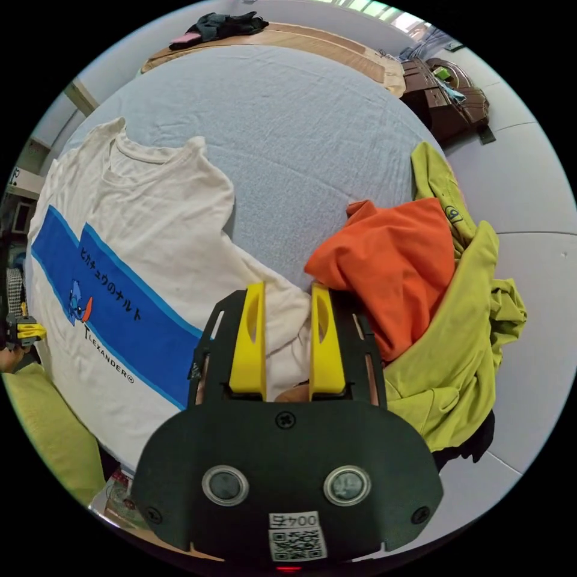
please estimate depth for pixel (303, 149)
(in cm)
approx. 19.3 centimetres
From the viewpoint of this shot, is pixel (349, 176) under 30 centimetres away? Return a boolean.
true
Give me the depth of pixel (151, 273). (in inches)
approx. 6.9 inches
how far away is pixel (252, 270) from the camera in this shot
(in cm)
approx. 19.3 centimetres
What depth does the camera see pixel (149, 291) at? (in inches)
approx. 6.9 inches
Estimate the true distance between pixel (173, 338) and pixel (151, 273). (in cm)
approx. 9.0 centimetres
